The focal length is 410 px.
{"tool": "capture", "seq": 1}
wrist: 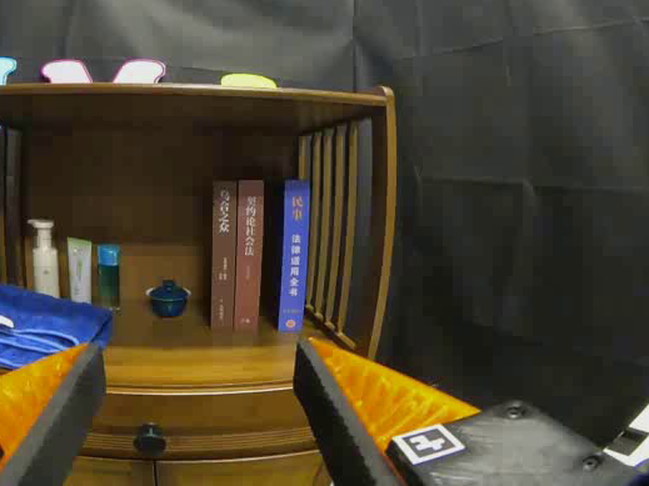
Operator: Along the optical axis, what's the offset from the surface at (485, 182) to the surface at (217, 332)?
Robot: approximately -31 centimeters
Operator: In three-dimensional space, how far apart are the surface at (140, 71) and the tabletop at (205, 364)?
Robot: approximately 96 centimeters
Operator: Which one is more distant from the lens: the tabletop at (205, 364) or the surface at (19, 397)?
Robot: the tabletop at (205, 364)
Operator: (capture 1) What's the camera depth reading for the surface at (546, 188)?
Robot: approximately 78 centimeters
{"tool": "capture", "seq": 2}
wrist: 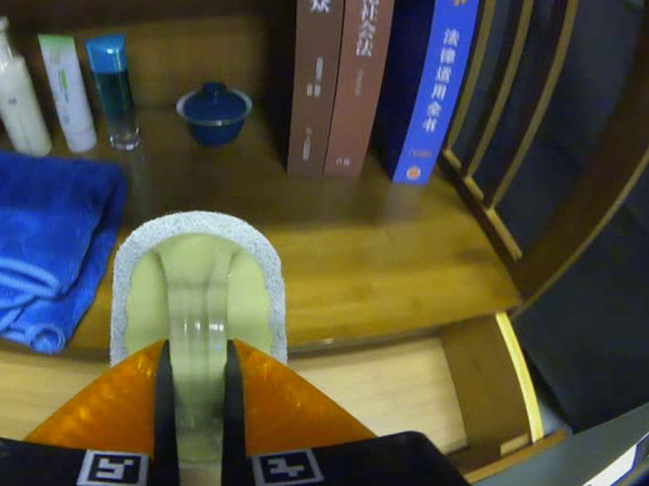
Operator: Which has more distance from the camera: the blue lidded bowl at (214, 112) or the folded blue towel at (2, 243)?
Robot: the blue lidded bowl
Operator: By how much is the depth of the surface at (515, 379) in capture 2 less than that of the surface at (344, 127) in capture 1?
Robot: 31 centimeters
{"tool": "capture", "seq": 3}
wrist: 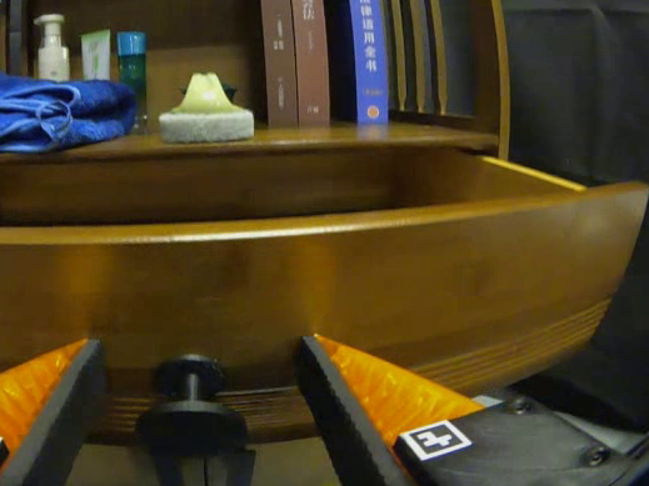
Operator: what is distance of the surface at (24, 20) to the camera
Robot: approximately 39 centimeters
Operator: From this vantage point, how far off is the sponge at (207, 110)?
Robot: approximately 26 centimeters
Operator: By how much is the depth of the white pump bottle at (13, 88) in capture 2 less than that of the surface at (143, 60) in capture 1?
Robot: 71 centimeters
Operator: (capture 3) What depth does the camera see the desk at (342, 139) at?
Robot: approximately 29 centimeters
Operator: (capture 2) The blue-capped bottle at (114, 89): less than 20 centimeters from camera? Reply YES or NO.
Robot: NO
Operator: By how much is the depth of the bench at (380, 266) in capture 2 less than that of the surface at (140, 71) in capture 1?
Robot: 66 centimeters
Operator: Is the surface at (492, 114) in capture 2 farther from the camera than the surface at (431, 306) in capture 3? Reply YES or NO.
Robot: YES
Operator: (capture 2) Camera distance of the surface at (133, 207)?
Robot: approximately 33 centimeters
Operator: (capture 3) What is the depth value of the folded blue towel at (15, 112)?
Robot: approximately 22 centimeters
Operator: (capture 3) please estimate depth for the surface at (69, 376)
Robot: approximately 10 centimeters
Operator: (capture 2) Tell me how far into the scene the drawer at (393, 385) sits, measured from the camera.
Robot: approximately 37 centimeters
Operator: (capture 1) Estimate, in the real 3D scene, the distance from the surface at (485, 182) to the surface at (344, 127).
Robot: approximately 47 centimeters
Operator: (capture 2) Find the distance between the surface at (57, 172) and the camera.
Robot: approximately 25 centimeters
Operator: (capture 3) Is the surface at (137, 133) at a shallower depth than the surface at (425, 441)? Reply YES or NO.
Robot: NO
